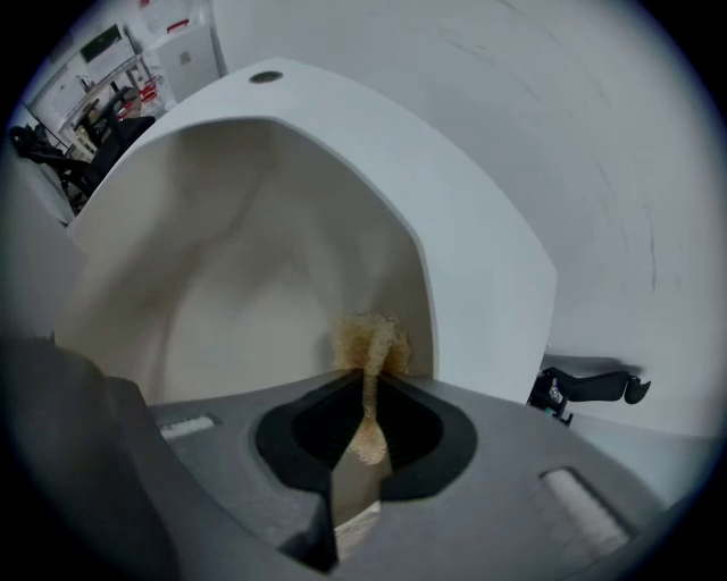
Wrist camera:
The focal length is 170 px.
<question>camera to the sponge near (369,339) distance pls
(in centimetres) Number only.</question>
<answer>11.6</answer>
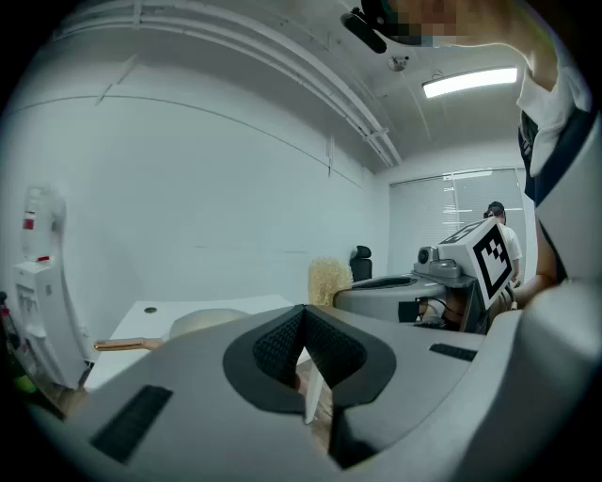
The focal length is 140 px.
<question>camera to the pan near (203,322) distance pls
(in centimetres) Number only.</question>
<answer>47.9</answer>
